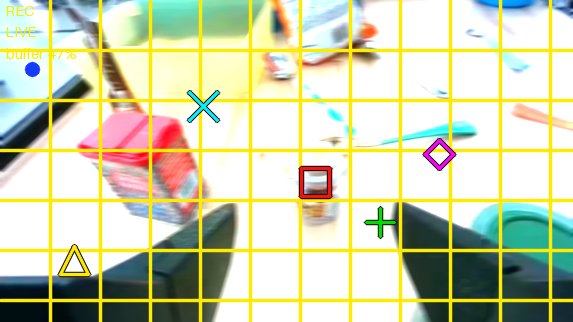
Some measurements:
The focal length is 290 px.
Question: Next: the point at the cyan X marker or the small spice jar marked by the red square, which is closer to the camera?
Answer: the small spice jar marked by the red square

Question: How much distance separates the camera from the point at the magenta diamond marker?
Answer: 27.5cm

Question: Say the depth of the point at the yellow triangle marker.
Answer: 22.7cm

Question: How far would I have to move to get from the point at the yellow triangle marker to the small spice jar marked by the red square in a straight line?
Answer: 20.0cm

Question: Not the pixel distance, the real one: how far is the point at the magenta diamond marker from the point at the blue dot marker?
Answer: 337.6cm

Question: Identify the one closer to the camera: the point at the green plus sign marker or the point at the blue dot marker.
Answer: the point at the green plus sign marker

